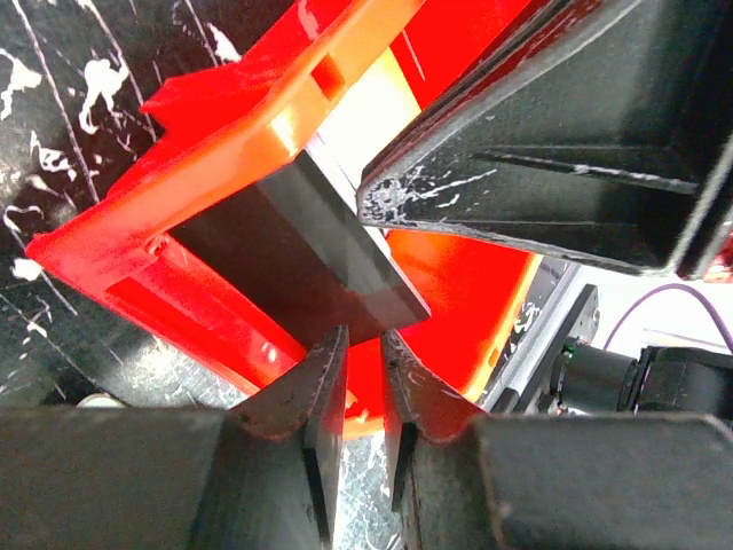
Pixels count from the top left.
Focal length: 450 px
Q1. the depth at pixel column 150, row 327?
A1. ~11.2 cm

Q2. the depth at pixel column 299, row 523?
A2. ~6.4 cm

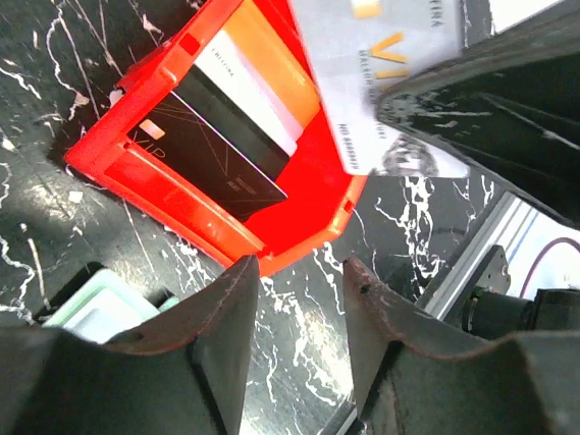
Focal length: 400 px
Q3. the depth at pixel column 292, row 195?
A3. ~24.6 cm

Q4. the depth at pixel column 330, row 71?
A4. ~14.6 cm

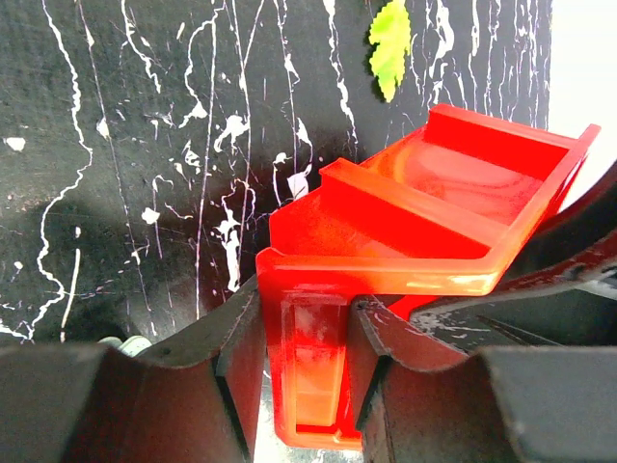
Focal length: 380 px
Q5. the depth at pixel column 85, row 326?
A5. ~13.9 cm

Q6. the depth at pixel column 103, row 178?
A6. ~13.8 cm

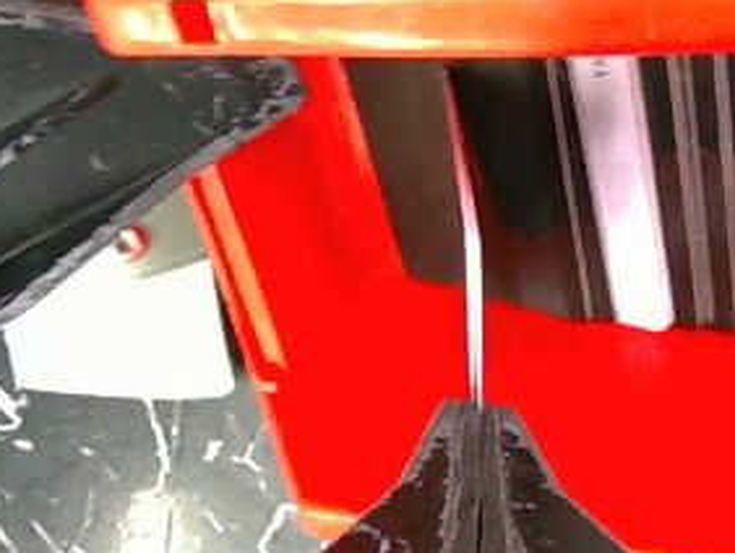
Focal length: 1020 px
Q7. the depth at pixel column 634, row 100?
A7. ~19.3 cm

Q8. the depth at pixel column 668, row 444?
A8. ~20.0 cm

